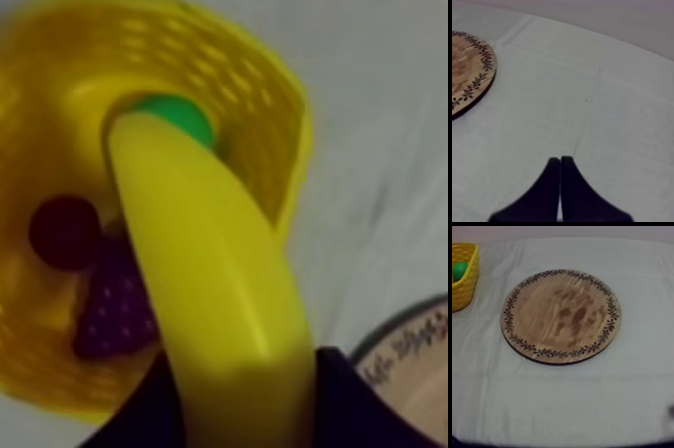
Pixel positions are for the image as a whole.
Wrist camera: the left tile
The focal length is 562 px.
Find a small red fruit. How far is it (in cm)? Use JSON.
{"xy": [61, 228], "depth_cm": 36.1}
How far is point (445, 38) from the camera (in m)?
0.477
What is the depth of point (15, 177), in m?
0.354
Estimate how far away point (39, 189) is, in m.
0.367
